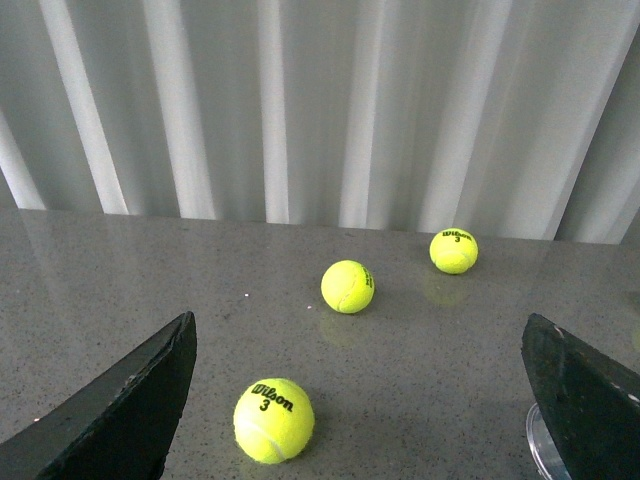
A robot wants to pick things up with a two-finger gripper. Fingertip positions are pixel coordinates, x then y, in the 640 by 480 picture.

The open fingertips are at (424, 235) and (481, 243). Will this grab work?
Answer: No

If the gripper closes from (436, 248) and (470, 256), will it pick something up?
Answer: No

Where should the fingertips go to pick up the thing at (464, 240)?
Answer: [[426, 241], [480, 263]]

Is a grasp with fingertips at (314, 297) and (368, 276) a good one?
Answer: Yes

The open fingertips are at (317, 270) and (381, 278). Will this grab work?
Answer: No

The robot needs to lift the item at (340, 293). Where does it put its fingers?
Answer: [[317, 292], [376, 286]]

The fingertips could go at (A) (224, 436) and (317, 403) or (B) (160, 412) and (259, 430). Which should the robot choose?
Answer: A

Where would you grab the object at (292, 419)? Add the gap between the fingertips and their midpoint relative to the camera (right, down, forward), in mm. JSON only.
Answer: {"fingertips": [[221, 426], [327, 421]], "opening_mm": 89, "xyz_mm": [-38, 151, 337]}

